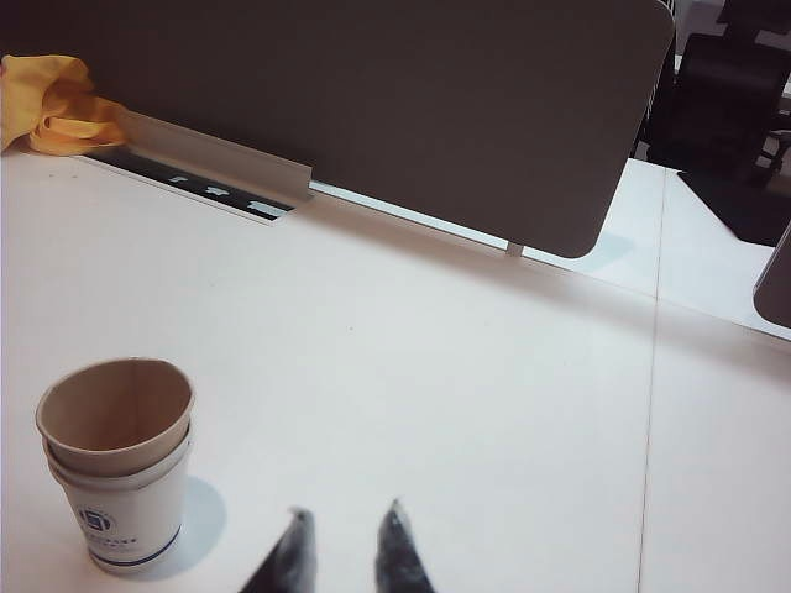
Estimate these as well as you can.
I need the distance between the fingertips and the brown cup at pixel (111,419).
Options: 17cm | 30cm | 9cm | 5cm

30cm

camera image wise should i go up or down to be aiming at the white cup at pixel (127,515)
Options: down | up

down

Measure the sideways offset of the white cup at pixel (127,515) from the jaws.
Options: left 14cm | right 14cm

left 14cm

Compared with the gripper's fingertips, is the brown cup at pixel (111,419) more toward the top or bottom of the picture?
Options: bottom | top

top

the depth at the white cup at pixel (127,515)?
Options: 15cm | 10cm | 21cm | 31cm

31cm

